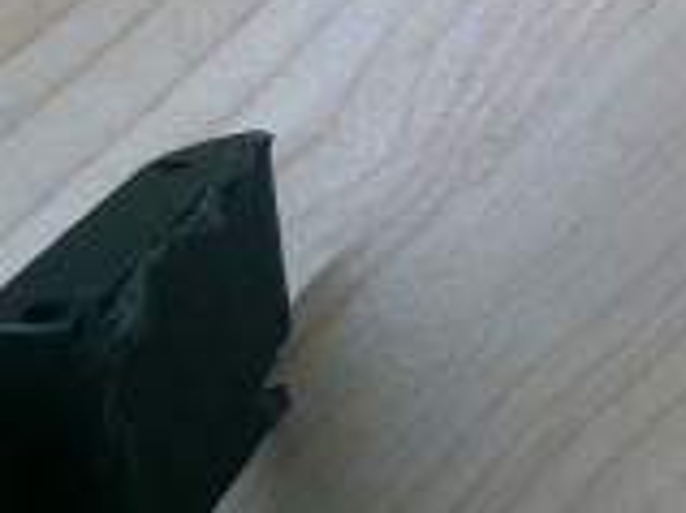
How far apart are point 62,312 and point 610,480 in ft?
0.180

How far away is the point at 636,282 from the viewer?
0.099m

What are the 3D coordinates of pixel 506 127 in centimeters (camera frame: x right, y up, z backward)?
(2.0, 1.5, -11.0)

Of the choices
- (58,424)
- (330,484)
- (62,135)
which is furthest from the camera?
(62,135)

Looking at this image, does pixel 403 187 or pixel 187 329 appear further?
pixel 403 187

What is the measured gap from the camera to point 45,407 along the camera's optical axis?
2.57 inches

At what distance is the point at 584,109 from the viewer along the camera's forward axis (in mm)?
109

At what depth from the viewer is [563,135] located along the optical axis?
108 millimetres

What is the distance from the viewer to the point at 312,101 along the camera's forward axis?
0.384ft

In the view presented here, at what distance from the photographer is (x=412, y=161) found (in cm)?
11.1

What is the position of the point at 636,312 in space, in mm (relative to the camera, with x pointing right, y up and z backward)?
(32, -6, -98)

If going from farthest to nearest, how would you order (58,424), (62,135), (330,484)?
1. (62,135)
2. (330,484)
3. (58,424)

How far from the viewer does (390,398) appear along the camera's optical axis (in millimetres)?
101

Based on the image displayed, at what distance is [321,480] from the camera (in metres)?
0.099

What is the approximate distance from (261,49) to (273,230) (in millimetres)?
39

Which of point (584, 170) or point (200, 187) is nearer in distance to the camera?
point (200, 187)

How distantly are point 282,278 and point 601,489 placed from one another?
0.124 ft

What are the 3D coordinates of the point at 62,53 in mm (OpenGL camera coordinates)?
(-34, 25, -127)

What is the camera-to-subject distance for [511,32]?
0.115m

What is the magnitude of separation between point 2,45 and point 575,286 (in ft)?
0.258

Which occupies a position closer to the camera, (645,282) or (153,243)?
(153,243)

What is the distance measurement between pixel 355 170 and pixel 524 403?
0.112ft

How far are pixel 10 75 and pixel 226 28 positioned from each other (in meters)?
0.027
